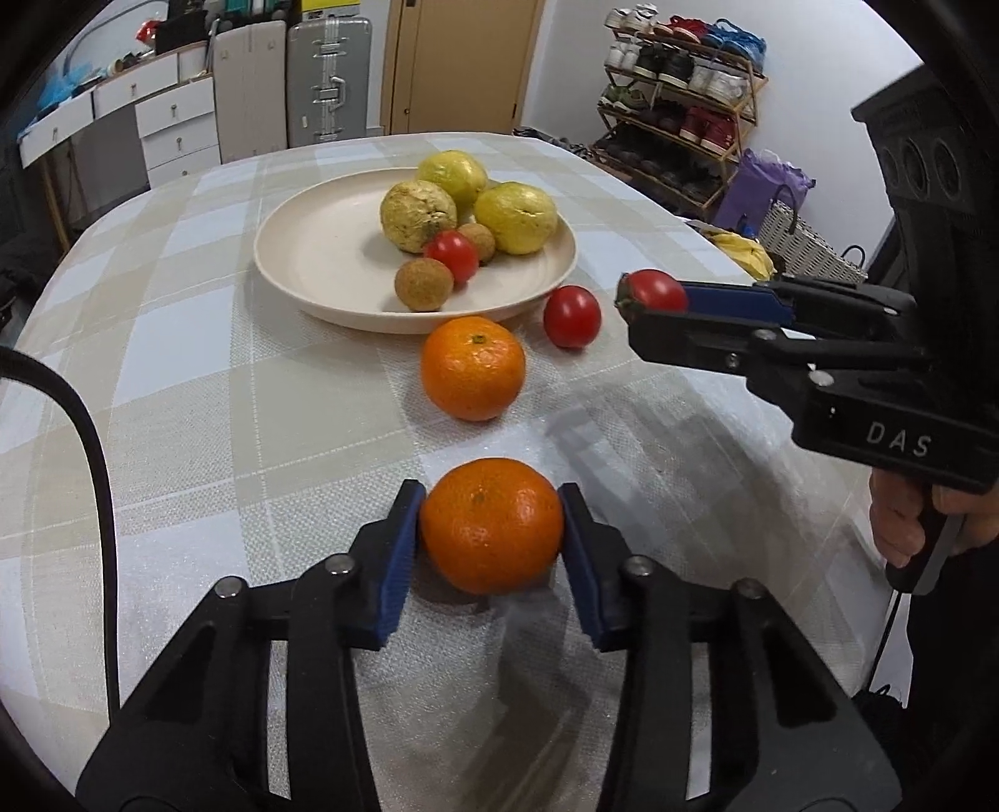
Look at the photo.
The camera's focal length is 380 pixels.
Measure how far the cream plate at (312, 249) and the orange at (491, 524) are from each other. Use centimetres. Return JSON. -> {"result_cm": 20.8}
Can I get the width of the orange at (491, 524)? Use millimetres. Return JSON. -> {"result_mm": 39}
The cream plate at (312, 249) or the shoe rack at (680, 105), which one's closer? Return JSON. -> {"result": "cream plate"}
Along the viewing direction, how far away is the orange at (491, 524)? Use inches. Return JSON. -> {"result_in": 3.6}
